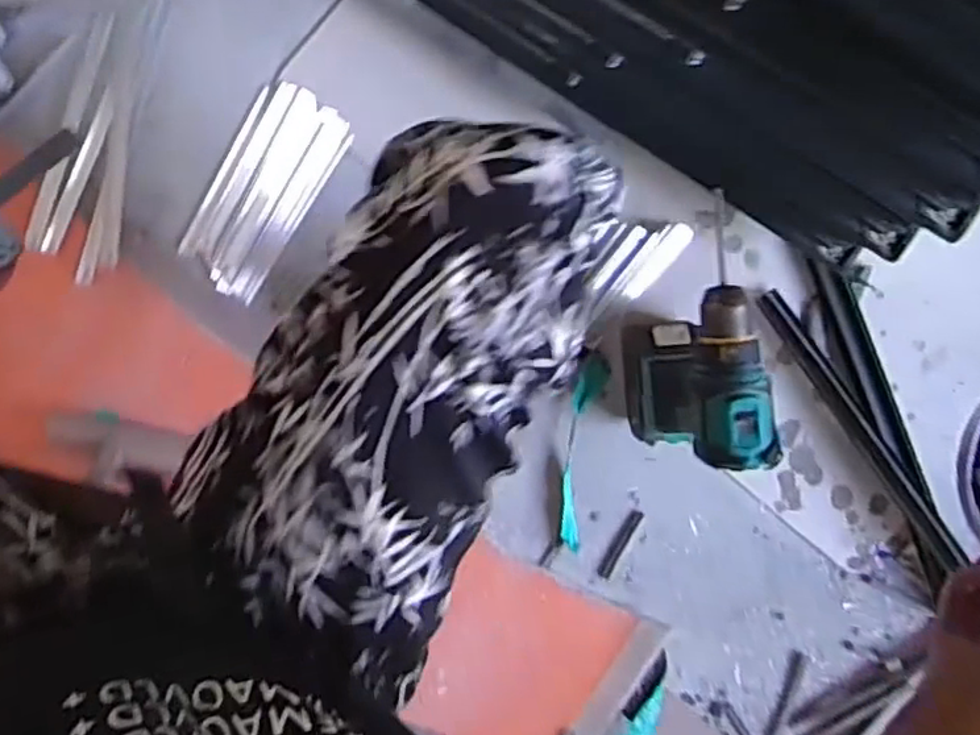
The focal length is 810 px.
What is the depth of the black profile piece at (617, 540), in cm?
86.5
